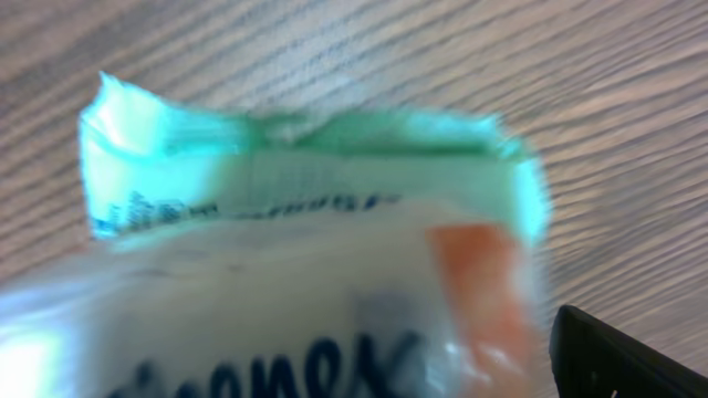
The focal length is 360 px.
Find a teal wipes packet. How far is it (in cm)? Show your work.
Pixel: (183, 164)
Endpoints: (81, 155), (540, 164)
Apparent size = √((540 − 81)² + (164 − 155)²) = 459 px
Real size ≈ 20.4 cm
Distance = focal length × real size / apparent size = 360 × 20.4 / 459 = 16.0 cm
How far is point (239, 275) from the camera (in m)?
0.16
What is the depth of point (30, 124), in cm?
14.9
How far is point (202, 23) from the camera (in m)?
0.15
